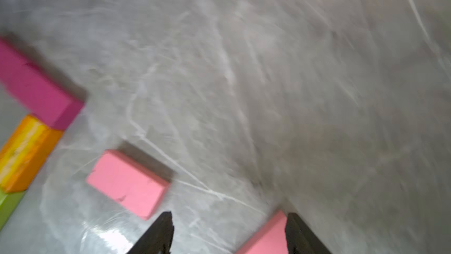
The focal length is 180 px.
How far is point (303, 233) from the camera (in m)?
0.08
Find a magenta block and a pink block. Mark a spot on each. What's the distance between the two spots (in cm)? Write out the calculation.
Magenta block: pixel (51, 103), depth: about 15.7 cm
Pink block: pixel (119, 177), depth: about 14.8 cm
Gap in the image plane: about 8.8 cm
Depth gap = 15.7 - 14.8 = 0.9 cm
Straight-line distance = sqrt(gap in the image plane^2 + depth gap^2) = sqrt(8.8^2 + 0.9^2) = 8.8 cm
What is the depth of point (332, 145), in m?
0.16
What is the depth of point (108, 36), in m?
0.18
